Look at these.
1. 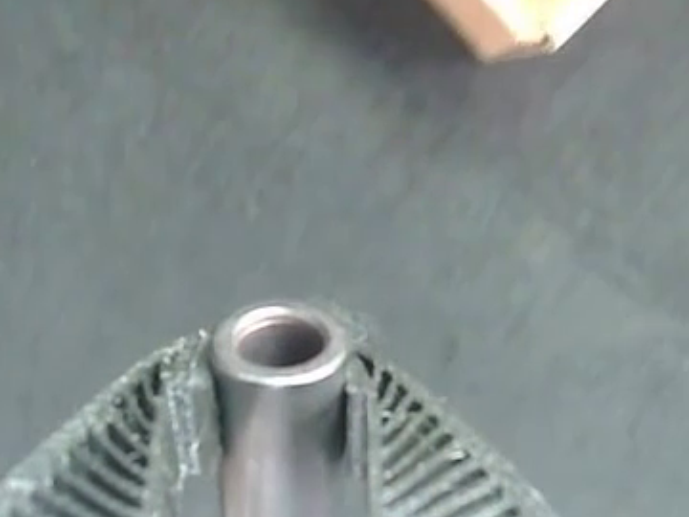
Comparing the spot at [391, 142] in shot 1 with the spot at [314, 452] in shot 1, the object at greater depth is the spot at [391, 142] in shot 1.
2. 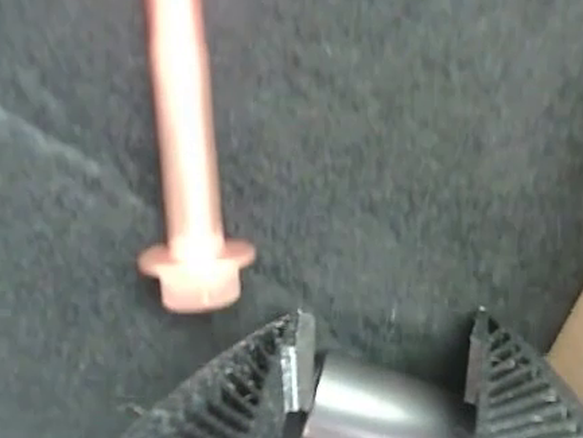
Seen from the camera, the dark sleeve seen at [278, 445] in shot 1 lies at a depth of 12.2 cm.
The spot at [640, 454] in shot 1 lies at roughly 28.4 cm from the camera.
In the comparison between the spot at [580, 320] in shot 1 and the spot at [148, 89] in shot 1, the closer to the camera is the spot at [148, 89] in shot 1.
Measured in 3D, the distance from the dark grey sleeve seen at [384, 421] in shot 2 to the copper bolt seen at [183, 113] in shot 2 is 7.6 cm.
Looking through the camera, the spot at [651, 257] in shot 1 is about 28.1 cm away.
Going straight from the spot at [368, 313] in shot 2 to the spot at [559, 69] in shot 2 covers 6.7 cm.
